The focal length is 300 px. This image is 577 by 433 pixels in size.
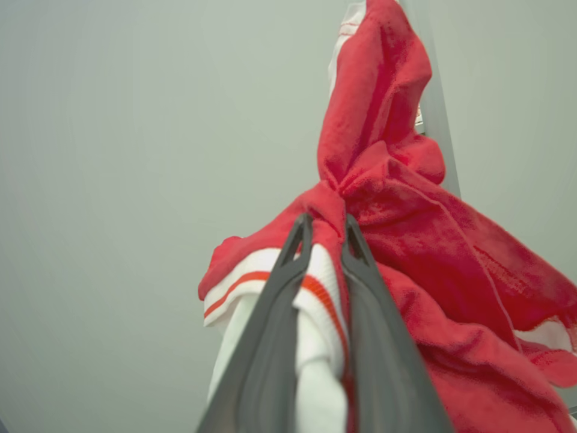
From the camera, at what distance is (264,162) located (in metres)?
0.490

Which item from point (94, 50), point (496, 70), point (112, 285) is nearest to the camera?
point (496, 70)

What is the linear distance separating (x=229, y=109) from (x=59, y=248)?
1.335 feet

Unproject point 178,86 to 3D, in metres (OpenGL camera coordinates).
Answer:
(-0.175, 0.208, -0.475)

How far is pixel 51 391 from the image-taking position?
64.6cm

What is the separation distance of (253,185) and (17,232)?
1.496 feet

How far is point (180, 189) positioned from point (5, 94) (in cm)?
33.9

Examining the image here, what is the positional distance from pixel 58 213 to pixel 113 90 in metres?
0.246

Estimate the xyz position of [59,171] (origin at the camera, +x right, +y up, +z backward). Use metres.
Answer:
(-0.398, 0.079, -0.528)

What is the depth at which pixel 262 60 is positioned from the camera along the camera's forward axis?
453 mm

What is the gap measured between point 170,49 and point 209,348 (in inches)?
20.97

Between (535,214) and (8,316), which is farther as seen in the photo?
(8,316)

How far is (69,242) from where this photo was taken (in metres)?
0.557

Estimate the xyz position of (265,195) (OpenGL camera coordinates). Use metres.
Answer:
(-0.038, 0.037, -0.503)

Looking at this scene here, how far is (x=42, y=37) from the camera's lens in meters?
0.476

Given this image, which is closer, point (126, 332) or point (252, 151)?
point (252, 151)

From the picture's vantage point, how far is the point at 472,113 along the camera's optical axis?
43.6 cm

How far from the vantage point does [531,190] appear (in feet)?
1.488

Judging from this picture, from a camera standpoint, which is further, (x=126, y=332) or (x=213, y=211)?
(x=126, y=332)

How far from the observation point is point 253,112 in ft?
1.552

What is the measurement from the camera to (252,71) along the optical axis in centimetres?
45.8

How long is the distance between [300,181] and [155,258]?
0.297 m

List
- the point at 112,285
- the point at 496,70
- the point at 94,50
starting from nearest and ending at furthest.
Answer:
the point at 496,70
the point at 94,50
the point at 112,285
